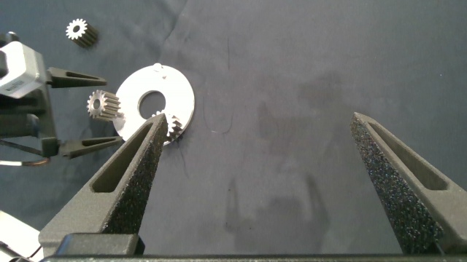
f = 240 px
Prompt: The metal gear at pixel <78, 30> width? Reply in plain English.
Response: Probably around 5.4 centimeters.

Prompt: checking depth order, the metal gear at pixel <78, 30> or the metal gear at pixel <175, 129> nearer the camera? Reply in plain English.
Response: The metal gear at pixel <175, 129> is closest.

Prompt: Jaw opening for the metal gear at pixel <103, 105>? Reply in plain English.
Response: Approximately 4.8 centimeters.

